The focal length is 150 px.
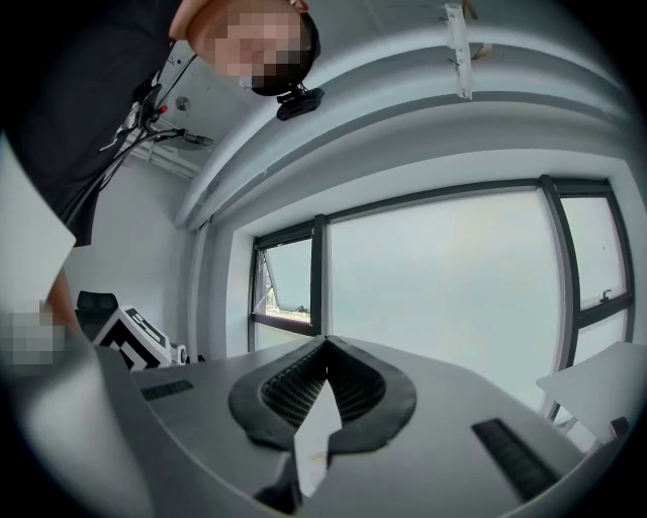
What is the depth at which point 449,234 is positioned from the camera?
74.1 centimetres

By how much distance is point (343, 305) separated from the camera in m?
1.04

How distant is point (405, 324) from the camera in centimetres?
80.2

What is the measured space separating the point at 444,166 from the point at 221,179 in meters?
1.53

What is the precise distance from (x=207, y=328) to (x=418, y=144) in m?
2.66

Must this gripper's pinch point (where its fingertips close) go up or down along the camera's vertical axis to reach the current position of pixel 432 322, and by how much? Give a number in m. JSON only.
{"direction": "down", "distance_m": 0.307}

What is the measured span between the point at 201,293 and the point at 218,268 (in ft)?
1.81

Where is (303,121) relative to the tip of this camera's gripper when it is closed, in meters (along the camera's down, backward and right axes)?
(-0.732, -0.502, -0.097)

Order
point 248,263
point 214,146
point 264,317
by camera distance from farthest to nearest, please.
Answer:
point 214,146 → point 248,263 → point 264,317

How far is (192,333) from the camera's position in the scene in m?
1.44

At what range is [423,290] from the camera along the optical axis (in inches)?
30.82

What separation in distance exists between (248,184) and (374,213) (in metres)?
1.09

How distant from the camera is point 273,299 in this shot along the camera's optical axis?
1.70 m

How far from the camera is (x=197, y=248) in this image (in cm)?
160.8

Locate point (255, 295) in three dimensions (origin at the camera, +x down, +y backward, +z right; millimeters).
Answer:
(404, -1542, -749)

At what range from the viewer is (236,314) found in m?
1.38

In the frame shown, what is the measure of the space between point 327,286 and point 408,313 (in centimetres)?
57.0

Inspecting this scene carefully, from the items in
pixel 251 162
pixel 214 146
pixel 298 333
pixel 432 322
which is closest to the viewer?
pixel 432 322

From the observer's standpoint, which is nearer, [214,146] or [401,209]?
[401,209]

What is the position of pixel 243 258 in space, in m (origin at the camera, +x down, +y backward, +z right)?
(0.000, -1.516, -0.868)

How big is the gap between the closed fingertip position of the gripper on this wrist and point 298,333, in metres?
1.17

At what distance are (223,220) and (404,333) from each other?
2.16 metres

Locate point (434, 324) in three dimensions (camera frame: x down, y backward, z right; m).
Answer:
(0.370, -0.715, 0.615)

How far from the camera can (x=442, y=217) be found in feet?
2.54

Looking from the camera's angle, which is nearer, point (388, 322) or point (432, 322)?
point (432, 322)

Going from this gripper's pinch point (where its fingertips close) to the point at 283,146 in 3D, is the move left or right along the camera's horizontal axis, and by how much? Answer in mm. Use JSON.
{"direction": "left", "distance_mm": 223}

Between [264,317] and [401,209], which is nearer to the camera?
[401,209]
